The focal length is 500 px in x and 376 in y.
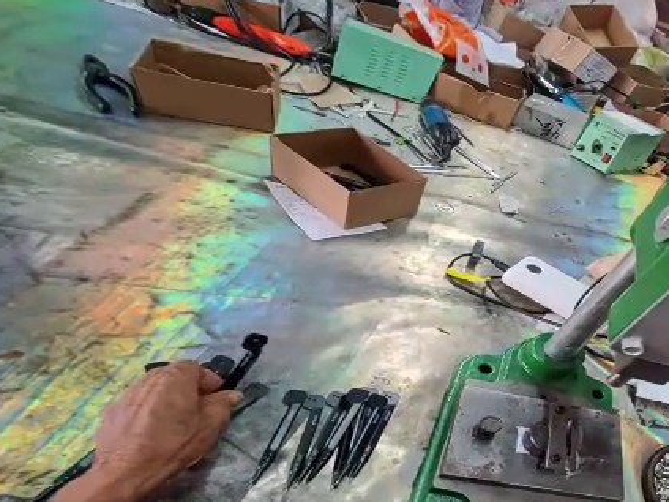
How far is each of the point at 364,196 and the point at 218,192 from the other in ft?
0.527

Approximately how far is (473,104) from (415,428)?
0.766 metres

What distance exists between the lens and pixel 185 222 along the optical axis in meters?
0.629

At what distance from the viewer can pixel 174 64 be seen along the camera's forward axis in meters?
0.819

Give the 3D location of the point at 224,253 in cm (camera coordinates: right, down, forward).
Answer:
(-10.3, 0.7, 59.0)

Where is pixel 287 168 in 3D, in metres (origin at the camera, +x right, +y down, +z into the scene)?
(-0.047, -0.125, 0.684)

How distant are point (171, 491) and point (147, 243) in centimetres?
31.9

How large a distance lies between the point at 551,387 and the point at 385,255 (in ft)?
0.926

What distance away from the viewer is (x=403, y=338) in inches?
19.83

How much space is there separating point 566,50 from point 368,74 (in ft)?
1.704

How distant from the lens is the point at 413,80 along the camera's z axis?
0.940 metres

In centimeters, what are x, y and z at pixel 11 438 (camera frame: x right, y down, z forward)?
(-20.8, 17.3, 42.0)

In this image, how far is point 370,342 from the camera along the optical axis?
0.500 m

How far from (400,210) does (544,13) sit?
94.1 cm

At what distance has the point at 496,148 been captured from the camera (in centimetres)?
87.9

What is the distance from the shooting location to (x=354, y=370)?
1.544 ft

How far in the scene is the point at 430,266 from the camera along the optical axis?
23.64 inches

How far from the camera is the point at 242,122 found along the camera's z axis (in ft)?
2.669
